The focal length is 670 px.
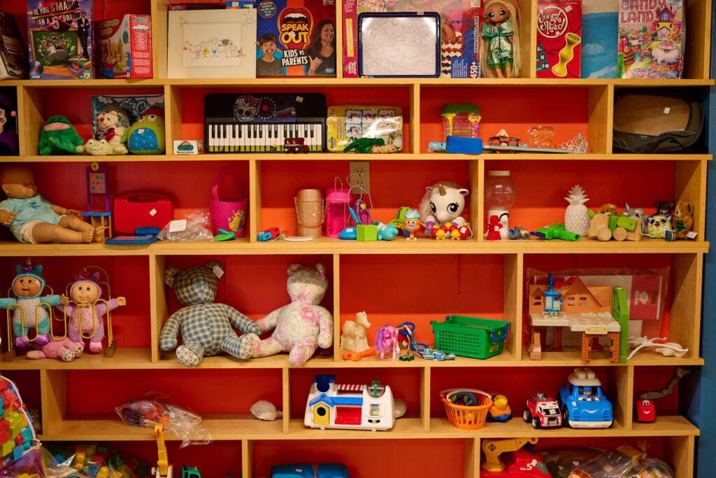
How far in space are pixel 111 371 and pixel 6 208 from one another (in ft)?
3.19

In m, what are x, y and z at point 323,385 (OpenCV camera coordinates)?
(-0.17, 0.71, 3.22)

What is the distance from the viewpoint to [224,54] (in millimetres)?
3207

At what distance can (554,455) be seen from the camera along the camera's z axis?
11.4ft

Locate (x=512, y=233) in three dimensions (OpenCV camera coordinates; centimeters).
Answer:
(76, -3, 327)

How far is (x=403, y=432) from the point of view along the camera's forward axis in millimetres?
3238

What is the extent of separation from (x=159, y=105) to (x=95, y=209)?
62 cm

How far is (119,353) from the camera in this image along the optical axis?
3.36m

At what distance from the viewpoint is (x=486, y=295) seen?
11.4 ft

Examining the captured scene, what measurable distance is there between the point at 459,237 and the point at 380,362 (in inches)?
27.9

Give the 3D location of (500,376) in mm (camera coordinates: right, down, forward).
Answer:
(754, 726, 3514)

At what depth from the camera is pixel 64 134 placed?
10.5 feet

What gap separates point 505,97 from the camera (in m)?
3.37

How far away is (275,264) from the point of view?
344 cm

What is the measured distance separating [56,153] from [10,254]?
53 cm

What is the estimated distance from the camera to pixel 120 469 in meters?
3.24

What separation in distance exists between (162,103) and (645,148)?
7.81 feet

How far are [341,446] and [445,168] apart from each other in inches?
61.4
